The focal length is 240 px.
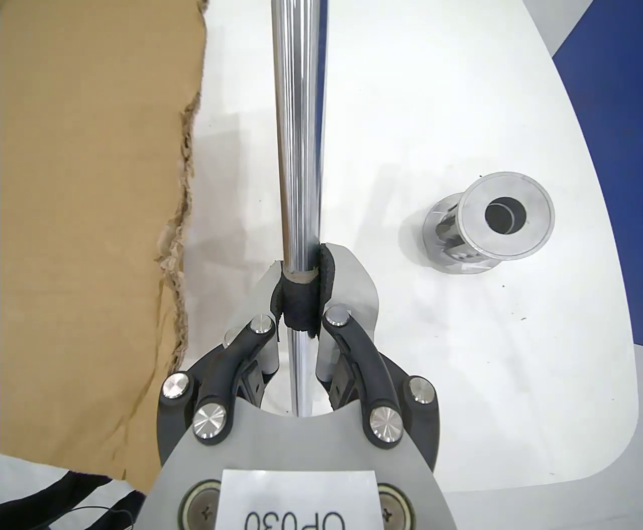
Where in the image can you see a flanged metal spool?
[490,224]

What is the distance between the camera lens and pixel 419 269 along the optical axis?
64.8 cm

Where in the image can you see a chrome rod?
(298, 126)
